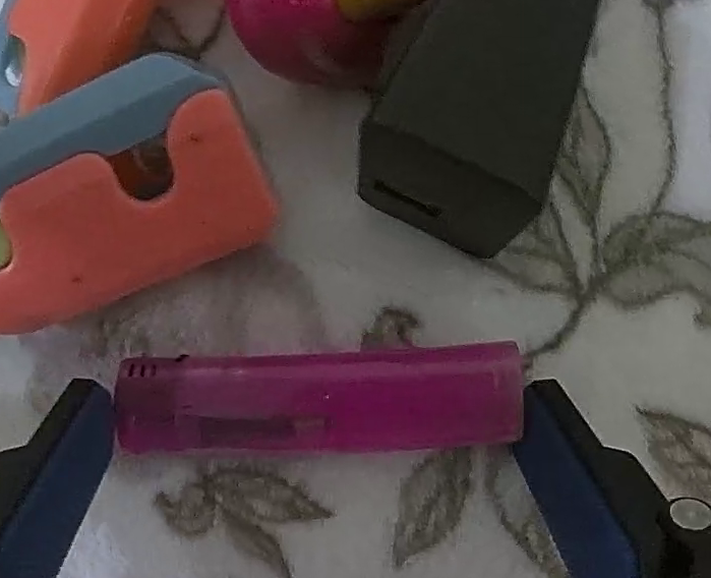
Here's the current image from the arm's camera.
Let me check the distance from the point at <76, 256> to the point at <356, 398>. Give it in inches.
2.3 inches
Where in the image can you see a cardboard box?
Cardboard box not found
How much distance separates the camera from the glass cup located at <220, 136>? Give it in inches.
Can't see any glass cup
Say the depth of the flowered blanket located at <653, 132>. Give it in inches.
5.0 inches
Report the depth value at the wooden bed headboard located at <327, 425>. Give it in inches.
Wooden bed headboard not visible
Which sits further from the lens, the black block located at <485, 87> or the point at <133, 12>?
The point at <133, 12>
